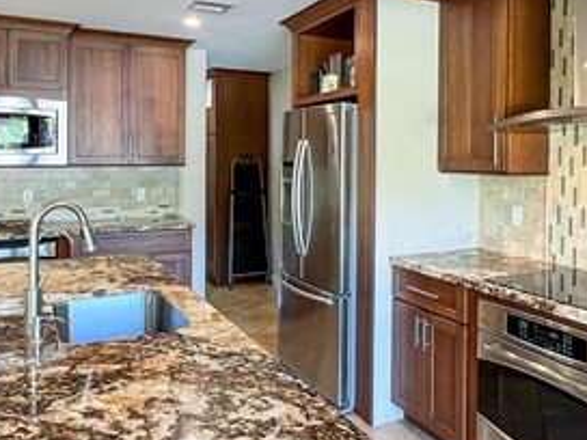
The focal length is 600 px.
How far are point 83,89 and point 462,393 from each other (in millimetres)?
3413

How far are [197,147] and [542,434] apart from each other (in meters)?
3.54

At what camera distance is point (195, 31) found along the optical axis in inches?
173

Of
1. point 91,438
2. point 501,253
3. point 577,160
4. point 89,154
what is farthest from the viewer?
point 89,154

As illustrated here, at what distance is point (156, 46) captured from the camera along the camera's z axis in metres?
4.70

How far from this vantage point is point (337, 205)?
10.7 ft

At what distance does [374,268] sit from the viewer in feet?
10.5

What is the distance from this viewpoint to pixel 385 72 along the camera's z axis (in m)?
3.10

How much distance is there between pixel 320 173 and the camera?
3.41m

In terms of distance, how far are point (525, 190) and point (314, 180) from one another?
1181 mm

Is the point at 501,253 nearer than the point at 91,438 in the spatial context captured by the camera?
No

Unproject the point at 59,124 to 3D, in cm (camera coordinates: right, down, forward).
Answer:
(-165, -71, 442)

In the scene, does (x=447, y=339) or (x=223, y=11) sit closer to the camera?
(x=447, y=339)

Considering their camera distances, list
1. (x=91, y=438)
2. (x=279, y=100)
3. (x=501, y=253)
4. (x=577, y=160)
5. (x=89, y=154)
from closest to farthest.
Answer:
(x=91, y=438) < (x=577, y=160) < (x=501, y=253) < (x=89, y=154) < (x=279, y=100)

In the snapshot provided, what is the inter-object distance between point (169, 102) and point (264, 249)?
251 centimetres

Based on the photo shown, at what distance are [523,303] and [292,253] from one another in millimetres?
1715

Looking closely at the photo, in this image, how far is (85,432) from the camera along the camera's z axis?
1.12 m

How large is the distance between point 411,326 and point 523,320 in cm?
83

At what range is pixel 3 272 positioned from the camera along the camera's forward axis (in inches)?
105

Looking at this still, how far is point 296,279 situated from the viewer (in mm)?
3741

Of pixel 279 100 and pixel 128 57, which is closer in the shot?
pixel 128 57

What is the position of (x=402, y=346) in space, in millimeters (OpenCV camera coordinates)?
(584, 651, 3175)

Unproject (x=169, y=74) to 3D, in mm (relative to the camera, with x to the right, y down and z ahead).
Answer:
(-967, -1170, 4774)
